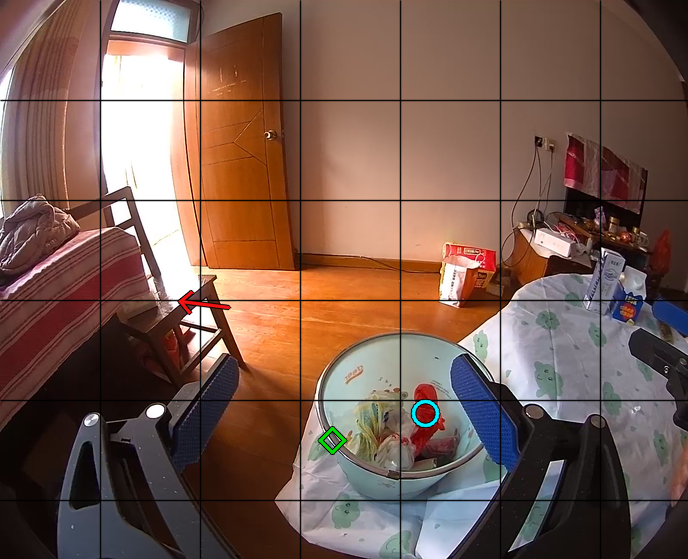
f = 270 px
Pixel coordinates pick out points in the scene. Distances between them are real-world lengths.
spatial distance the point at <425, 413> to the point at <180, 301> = 79.8 centimetres
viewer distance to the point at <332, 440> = 22.8 centimetres
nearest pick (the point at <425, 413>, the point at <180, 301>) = the point at <425, 413>
